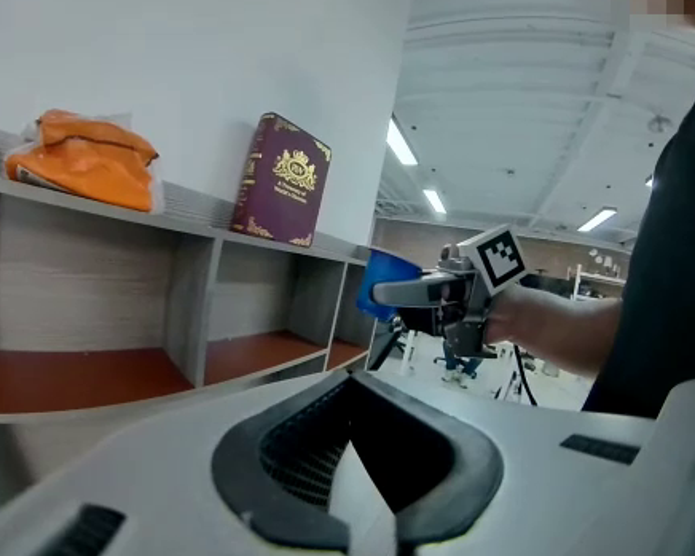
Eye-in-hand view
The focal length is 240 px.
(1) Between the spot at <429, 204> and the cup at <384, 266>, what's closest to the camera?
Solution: the cup at <384, 266>
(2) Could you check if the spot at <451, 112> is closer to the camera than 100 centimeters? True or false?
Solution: false
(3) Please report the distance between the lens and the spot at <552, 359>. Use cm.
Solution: approximately 24.9 centimeters
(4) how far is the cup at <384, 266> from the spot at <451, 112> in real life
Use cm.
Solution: approximately 260.6 centimeters
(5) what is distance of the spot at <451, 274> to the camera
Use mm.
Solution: approximately 266 millimeters
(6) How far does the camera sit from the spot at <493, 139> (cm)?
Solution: approximately 223.4 centimeters
